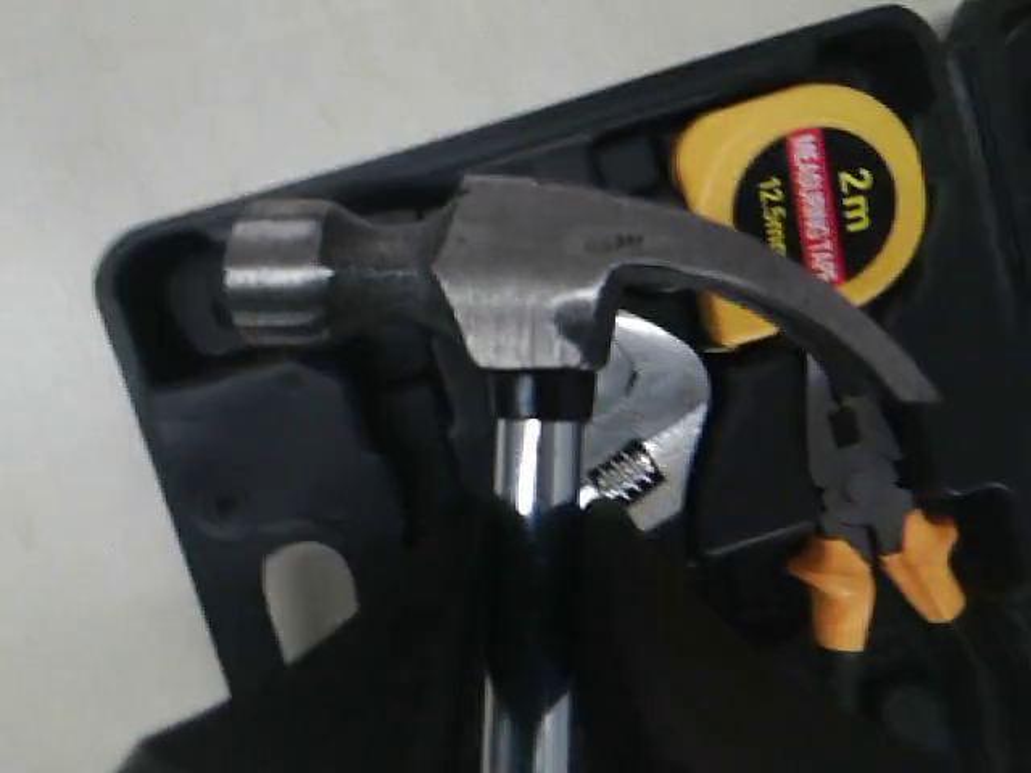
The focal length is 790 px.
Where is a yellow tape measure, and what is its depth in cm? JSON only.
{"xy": [807, 187], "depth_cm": 19.1}
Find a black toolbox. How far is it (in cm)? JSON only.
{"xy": [210, 469], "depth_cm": 19.3}
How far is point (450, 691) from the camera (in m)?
0.067
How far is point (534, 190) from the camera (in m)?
0.109
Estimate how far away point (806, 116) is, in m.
0.189
